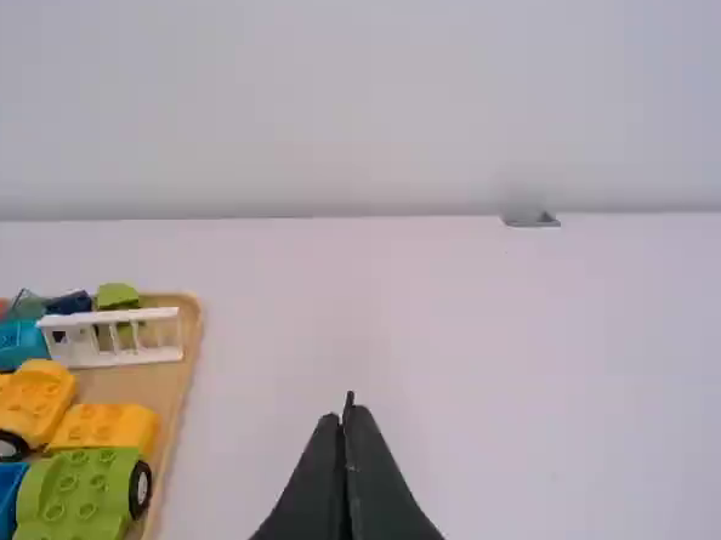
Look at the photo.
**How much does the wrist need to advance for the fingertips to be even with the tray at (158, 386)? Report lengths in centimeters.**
19.7

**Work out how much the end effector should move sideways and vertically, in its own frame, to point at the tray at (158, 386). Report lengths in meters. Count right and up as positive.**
[-0.134, -0.157]

